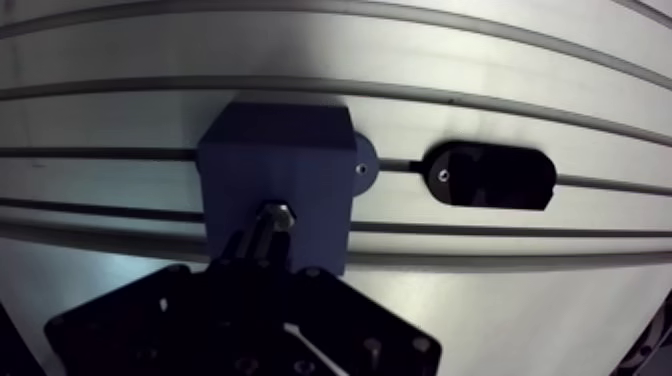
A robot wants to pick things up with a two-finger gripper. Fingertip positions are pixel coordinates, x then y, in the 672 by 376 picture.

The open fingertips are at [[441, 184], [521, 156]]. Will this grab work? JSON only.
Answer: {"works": false, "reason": "slips"}

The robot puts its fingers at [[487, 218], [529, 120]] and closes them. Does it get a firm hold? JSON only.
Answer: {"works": true}

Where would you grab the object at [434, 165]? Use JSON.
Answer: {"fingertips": [[490, 115], [500, 220]]}

